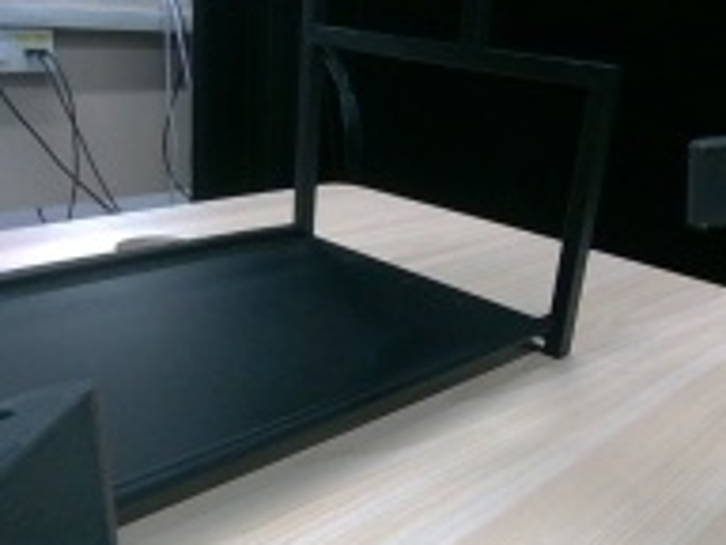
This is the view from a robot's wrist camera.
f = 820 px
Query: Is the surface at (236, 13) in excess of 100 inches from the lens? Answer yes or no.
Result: no
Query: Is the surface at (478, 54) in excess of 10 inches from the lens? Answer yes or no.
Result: yes
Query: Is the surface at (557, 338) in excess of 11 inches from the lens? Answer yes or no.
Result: yes
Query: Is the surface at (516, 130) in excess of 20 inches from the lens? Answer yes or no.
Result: yes
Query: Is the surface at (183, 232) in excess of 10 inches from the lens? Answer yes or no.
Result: yes
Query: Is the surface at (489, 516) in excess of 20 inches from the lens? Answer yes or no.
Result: no
